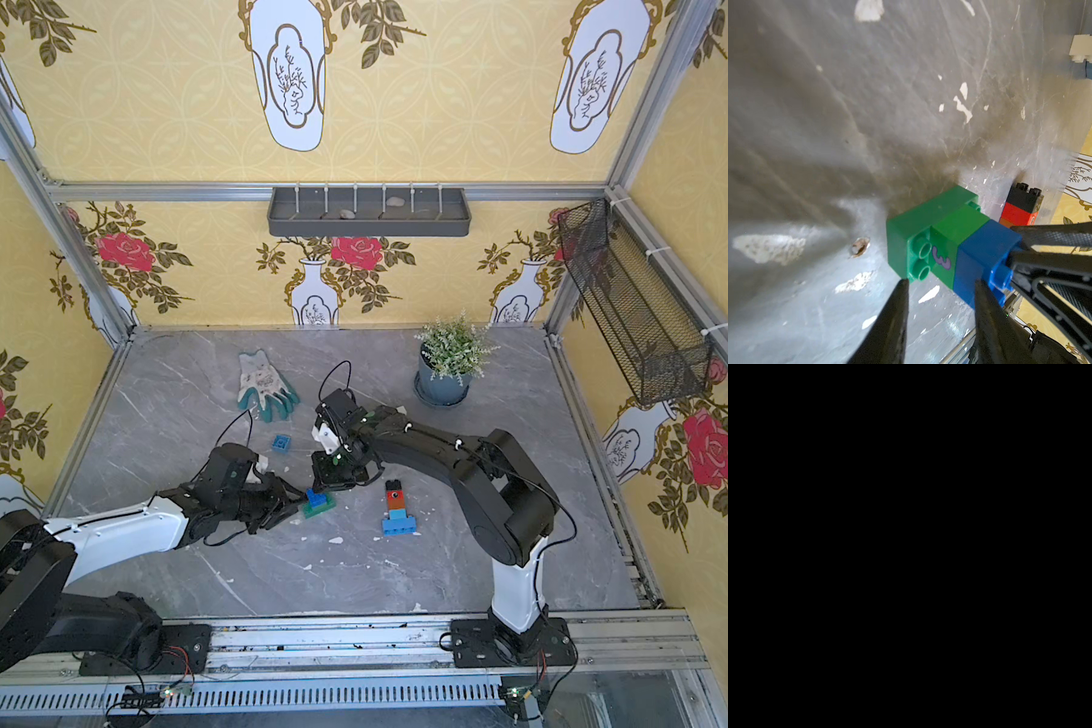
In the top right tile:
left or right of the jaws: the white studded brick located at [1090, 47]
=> That's right.
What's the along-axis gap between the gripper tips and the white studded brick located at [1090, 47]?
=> The white studded brick located at [1090, 47] is 0.204 m ahead.
